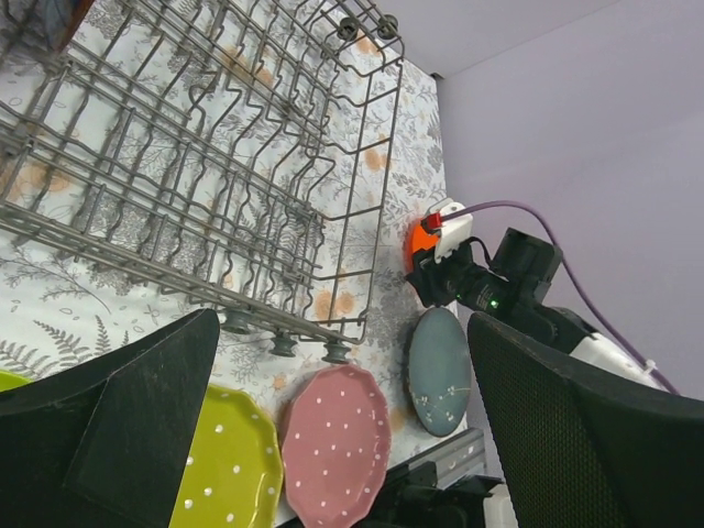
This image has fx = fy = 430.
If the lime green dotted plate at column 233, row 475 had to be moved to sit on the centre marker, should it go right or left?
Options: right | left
right
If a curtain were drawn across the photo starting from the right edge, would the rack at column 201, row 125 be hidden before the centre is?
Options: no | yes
no
